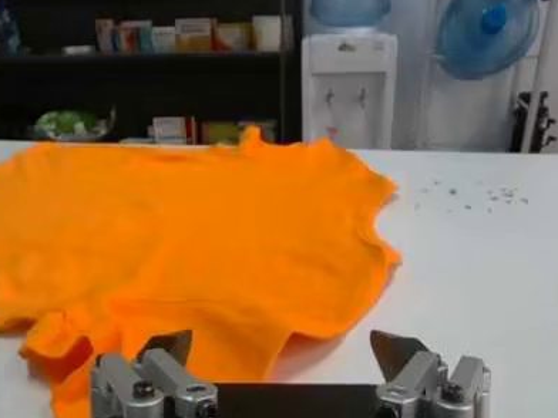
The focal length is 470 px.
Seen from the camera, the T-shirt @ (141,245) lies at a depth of 42.1 centimeters.
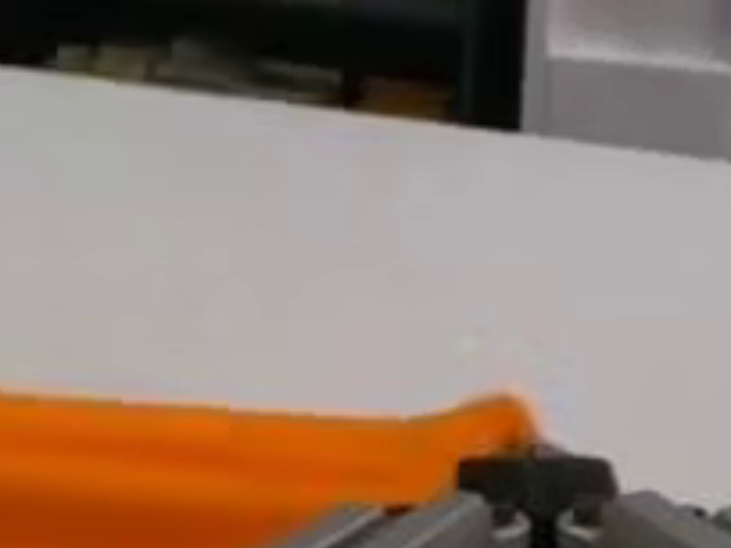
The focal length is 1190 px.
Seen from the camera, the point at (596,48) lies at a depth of 141.4 centimeters.
